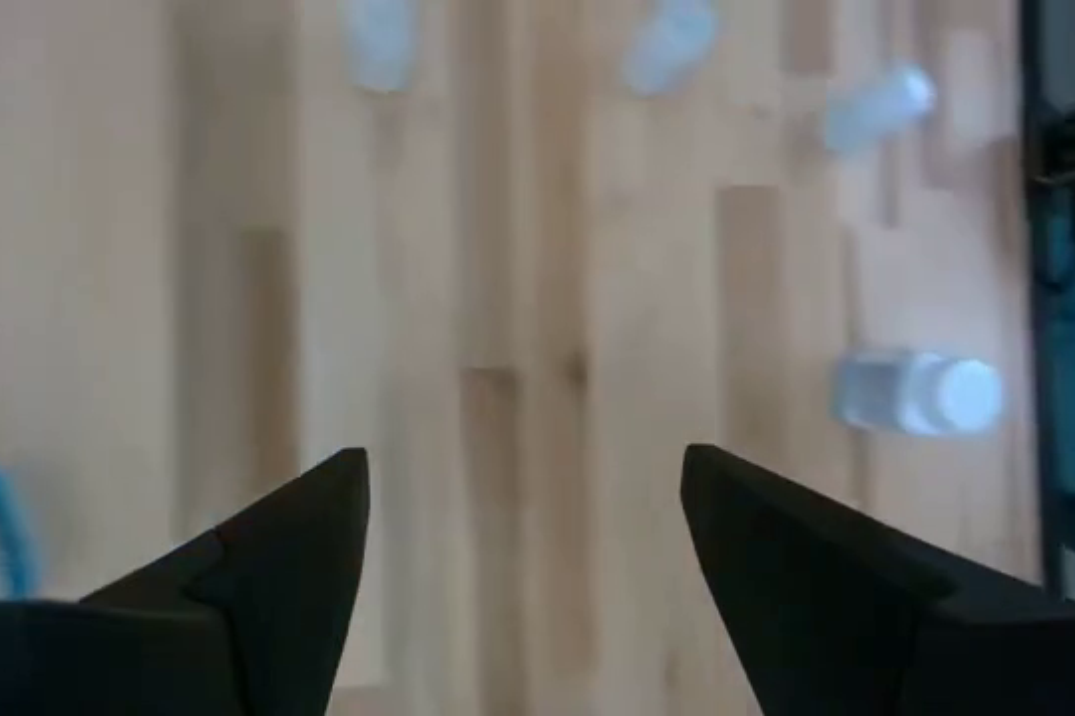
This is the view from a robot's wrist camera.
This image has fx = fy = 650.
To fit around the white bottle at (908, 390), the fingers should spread 0.047m.
